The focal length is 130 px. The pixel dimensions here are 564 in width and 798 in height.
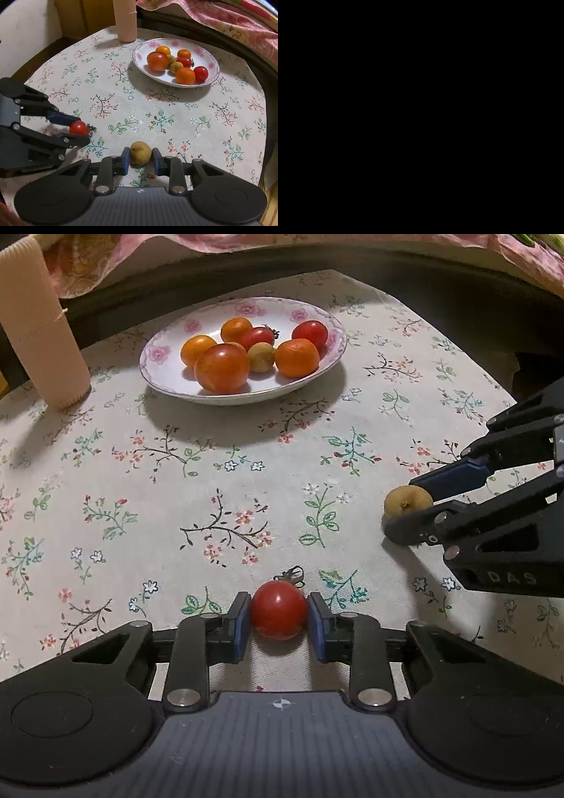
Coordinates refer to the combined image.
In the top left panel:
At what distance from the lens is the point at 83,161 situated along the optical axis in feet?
0.28

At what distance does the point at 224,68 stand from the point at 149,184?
0.32m

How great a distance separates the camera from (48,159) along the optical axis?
0.10 m

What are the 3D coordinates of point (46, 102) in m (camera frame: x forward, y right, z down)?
(0.142, -0.129, -0.026)

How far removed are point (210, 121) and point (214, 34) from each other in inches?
9.41

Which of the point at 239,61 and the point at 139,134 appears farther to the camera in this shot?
the point at 239,61

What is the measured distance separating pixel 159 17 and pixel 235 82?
0.941ft

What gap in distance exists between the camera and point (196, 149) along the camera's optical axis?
0.17m

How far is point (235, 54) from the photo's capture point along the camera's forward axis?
0.741 ft

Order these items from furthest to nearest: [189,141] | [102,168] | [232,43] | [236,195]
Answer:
1. [232,43]
2. [189,141]
3. [102,168]
4. [236,195]

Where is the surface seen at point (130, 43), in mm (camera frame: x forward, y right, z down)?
(329, -30, -226)

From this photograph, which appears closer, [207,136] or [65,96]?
[207,136]

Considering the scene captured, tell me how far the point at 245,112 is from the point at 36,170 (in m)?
0.33

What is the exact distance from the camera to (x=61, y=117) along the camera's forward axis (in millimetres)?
153

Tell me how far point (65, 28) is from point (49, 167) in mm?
1100

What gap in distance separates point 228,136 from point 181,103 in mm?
100

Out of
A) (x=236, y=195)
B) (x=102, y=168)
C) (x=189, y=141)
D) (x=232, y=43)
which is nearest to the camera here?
(x=236, y=195)

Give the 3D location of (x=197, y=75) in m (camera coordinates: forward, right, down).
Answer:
(0.207, 0.102, -0.082)

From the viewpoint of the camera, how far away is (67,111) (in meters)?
0.21

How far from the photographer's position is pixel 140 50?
258mm

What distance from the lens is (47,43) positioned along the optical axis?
2.361 feet

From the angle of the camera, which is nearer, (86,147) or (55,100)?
(86,147)

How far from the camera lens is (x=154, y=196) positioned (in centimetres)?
5.2
